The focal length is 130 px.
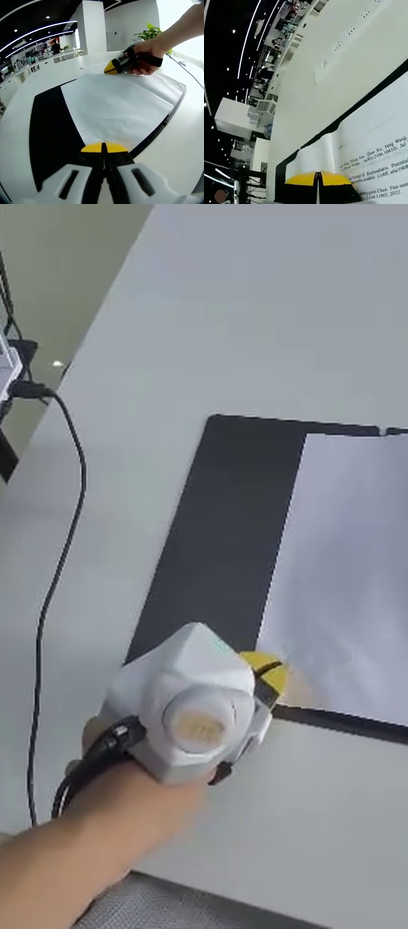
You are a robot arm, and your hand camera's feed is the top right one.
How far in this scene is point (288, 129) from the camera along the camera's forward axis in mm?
338

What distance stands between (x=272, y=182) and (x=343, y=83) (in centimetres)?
38.3

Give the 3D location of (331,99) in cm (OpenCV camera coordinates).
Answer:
(3.6, -0.4, 17.8)

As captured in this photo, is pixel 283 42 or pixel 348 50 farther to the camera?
pixel 283 42

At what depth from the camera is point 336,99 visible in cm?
16.6

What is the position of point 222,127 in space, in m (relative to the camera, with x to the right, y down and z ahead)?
(-3.221, 0.862, 3.986)

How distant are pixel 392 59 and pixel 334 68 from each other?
0.113 meters

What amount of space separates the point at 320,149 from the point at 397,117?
0.095 metres

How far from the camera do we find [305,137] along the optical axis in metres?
0.218

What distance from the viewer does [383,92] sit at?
0.273 ft

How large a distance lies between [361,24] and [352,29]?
2.5 centimetres

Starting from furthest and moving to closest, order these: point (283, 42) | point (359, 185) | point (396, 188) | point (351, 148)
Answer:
point (283, 42) > point (351, 148) > point (359, 185) > point (396, 188)

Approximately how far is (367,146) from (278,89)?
272.8 cm

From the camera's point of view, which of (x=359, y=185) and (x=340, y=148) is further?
(x=340, y=148)

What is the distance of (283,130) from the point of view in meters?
0.393

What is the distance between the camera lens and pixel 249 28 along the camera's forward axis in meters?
4.149

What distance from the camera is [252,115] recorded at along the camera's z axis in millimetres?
3573

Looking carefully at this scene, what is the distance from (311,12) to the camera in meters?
1.723

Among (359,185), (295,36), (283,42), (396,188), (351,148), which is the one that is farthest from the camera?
(283,42)

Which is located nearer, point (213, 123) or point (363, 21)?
point (363, 21)

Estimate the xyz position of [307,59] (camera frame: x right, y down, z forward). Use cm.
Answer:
(0.4, -14.1, 40.1)

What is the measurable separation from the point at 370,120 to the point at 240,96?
575.2 cm

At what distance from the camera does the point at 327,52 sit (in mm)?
258
